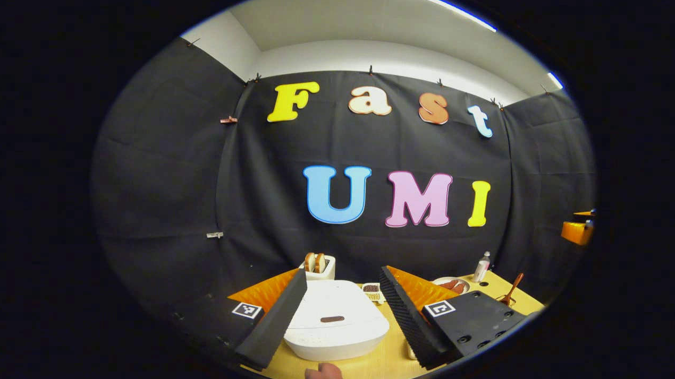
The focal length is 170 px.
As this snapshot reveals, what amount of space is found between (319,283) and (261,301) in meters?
0.50

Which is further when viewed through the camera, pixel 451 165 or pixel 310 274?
pixel 451 165

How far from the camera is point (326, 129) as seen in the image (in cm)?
87.3

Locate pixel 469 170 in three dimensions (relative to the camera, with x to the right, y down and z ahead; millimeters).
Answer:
(768, -129, 772)

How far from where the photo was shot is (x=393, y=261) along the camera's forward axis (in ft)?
2.61

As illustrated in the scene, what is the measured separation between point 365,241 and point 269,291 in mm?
783

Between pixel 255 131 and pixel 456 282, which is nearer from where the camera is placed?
pixel 456 282

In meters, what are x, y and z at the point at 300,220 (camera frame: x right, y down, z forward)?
(-0.195, 0.184, 0.857)

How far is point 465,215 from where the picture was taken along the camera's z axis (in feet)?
2.50

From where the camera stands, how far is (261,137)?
88.3 centimetres

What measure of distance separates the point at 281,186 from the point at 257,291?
82.2cm

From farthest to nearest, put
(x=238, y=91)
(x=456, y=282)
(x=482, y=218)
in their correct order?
(x=238, y=91) → (x=482, y=218) → (x=456, y=282)

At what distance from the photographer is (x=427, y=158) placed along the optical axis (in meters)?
0.81

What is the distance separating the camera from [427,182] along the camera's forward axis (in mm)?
801

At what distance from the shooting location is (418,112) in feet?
2.69

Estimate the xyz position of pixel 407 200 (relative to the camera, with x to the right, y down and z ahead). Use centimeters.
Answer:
(35.6, 6.5, 80.7)

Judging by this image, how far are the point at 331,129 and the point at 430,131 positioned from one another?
1.849 ft

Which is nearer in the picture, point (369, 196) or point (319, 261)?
point (319, 261)

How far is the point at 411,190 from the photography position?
0.81m

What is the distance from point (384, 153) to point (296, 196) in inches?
20.45

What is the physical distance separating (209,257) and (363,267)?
0.88m

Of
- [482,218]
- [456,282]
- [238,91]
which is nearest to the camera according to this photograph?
[456,282]

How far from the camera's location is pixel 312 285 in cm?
47.7
